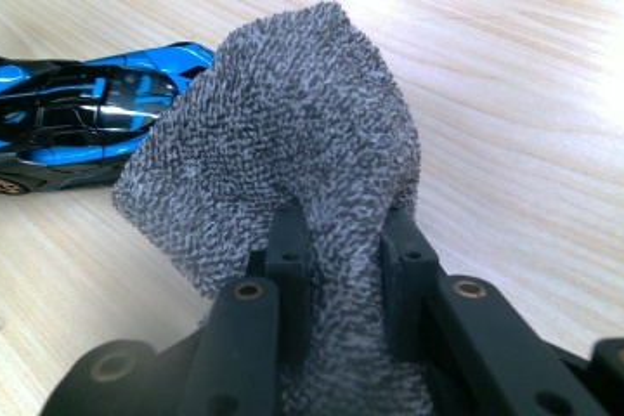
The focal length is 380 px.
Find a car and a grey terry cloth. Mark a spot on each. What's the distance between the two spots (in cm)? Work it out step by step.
Car: pixel (44, 132), depth ~ 16.5 cm
Grey terry cloth: pixel (288, 125), depth ~ 8.9 cm
Offset in the image plane ~ 11.2 cm
Depth offset = 16.5 - 8.9 = 7.6 cm
Distance = sqrt(offset in the image plane**2 + depth offset**2) = sqrt(11.2**2 + 7.6**2) = 13.5 cm
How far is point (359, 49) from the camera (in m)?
0.096
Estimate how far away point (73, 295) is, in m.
0.164
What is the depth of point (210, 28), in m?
0.219
